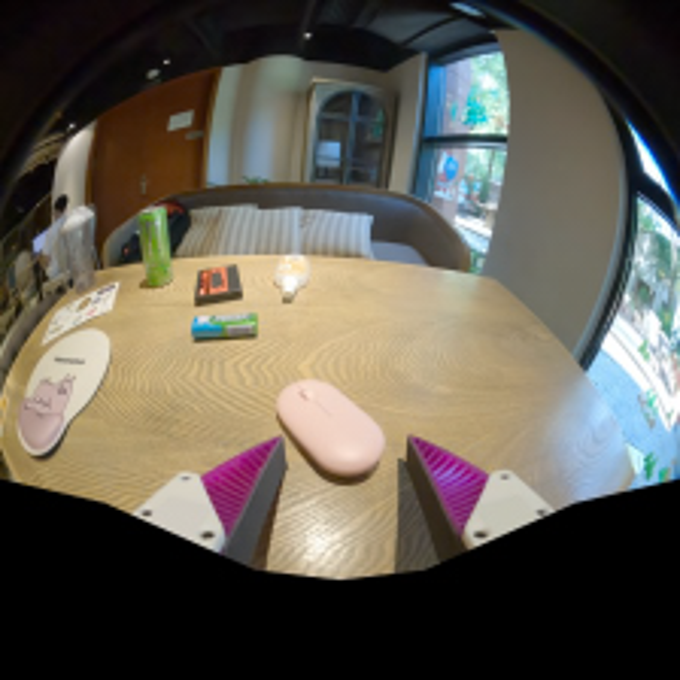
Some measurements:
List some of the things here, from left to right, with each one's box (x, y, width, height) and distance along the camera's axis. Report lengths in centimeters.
1. curved sofa: [103, 182, 368, 88], 133.7 cm
2. green can: [137, 206, 36, 82], 34.0 cm
3. striped pillow: [176, 203, 82, 55], 115.4 cm
4. green battery pack: [191, 313, 67, 27], 30.5 cm
5. striped pillow: [219, 206, 85, 49], 110.9 cm
6. pink computer mouse: [276, 379, 110, 98], 21.4 cm
7. clear plastic bottle: [276, 255, 34, 49], 43.7 cm
8. striped pillow: [304, 209, 69, 49], 113.9 cm
9. glass door cabinet: [304, 82, 88, 106], 184.5 cm

